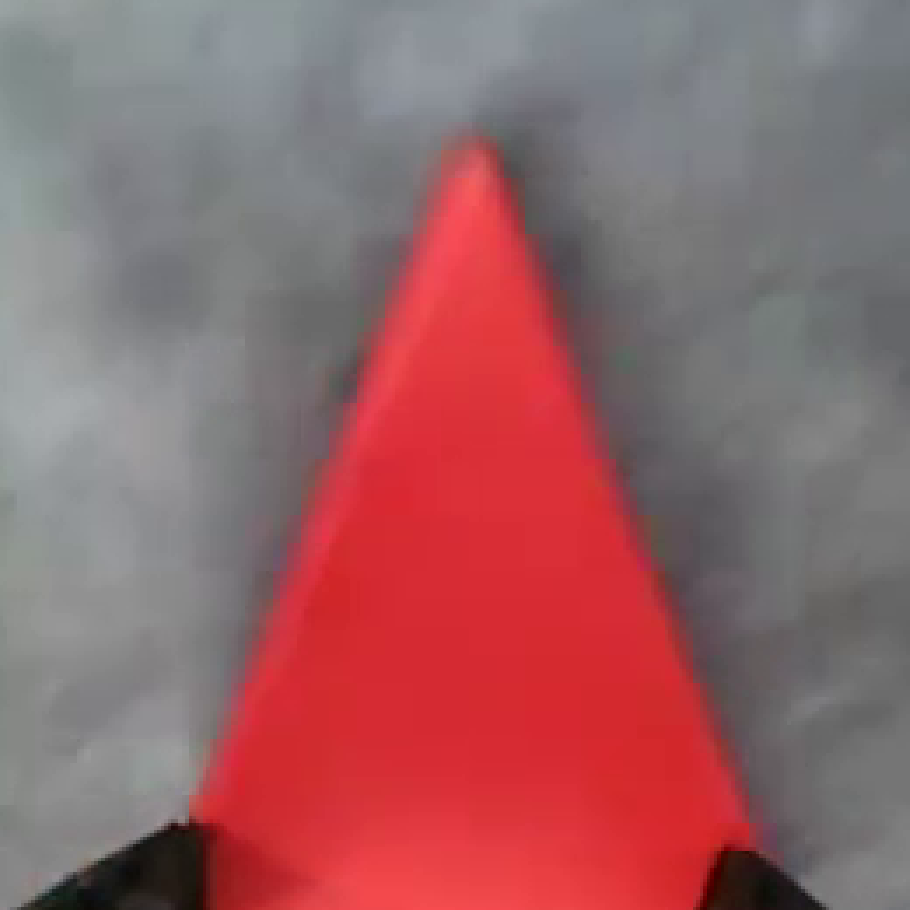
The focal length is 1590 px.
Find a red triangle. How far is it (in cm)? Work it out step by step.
Pixel: (467, 803)
Edge pixels: (255, 648), (747, 843)
Size in pixels = √((747 − 255)² + (843 − 648)²) = 529 px
Physical size ≈ 4.0 cm
Distance = focal length × physical size ÷ size in pixels = 1590 × 4.0 ÷ 529 = 12.0 cm
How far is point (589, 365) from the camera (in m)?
0.106
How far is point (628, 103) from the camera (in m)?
0.098
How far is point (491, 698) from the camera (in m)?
0.113
